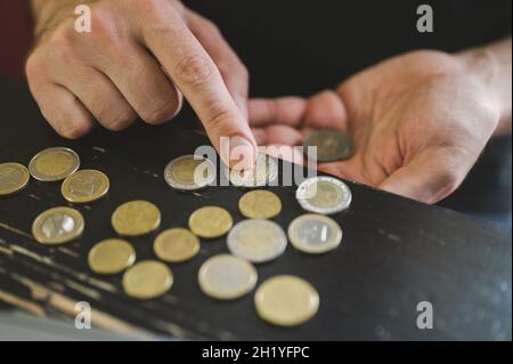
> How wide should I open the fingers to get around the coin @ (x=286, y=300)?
about 2.5 cm
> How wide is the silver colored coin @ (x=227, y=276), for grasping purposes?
about 2.3 cm
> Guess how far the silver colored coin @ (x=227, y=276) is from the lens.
about 32.1 cm
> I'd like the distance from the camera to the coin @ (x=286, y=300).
about 31.3 cm
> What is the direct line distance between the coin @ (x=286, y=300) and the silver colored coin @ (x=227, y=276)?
about 2.6 cm
